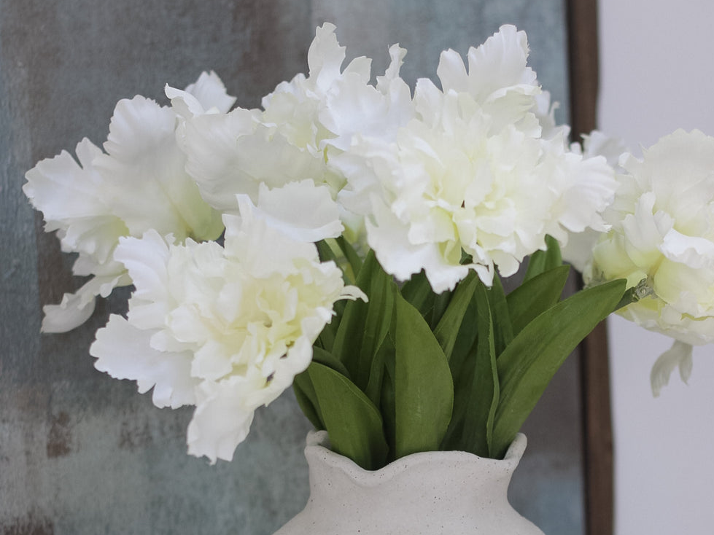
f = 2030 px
Q: Please report the distance between the lens and the scalloped vase rim.
A) 1112 mm B) 2285 mm C) 4695 mm
A: A) 1112 mm
Q: Please report the distance between the lens and the vase neck.
A) 1895 mm B) 662 mm C) 391 mm D) 1120 mm
A: D) 1120 mm
Q: Please report the distance between the lens and the green leaf at pixel (545, 355).
A) 543 mm B) 1127 mm
A: B) 1127 mm
Q: Please report the distance between the lens and the white flower at pixel (226, 313).
A) 1773 mm B) 1006 mm
A: B) 1006 mm
Q: Please report the distance between the lens and point (165, 445).
A) 1357 mm B) 4218 mm C) 2392 mm
A: A) 1357 mm
Q: Please report the distance between the lens and point (627, 212).
A) 261 mm B) 543 mm C) 1130 mm D) 126 mm
A: C) 1130 mm
Q: Please give distance of the scalloped vase rim at pixel (410, 460) from the vase neck at pixel (411, 486). Roughly is fine.
A: 17 mm.
Q: How far does the camera sit from point (362, 388)?
A) 622 mm B) 336 mm C) 1151 mm
A: C) 1151 mm
